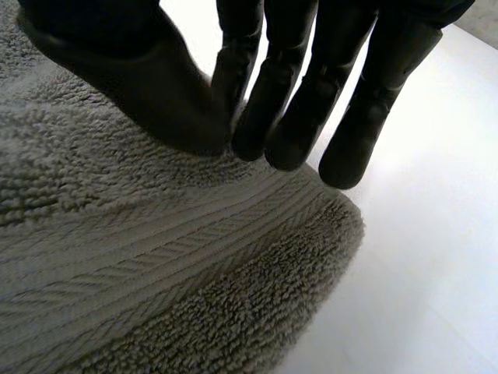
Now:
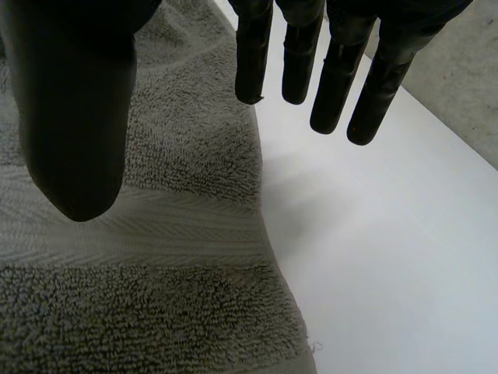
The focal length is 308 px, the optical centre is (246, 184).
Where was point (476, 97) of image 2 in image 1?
out of view
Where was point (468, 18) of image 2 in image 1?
out of view
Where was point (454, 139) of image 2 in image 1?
[460, 34]
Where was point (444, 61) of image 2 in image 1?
out of view
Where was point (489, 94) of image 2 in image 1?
out of view
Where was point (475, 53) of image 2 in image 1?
out of view
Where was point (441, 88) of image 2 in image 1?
out of view
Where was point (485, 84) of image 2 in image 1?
out of view
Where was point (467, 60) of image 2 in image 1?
out of view
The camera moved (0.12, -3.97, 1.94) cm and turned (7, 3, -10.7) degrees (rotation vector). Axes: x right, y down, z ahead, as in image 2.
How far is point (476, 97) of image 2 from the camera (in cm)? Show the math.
In image 1: out of view, so can't triangulate
Depth by eye: about 52.0 cm
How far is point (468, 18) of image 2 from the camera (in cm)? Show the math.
In image 1: out of view, so can't triangulate
Depth by eye: about 50.6 cm
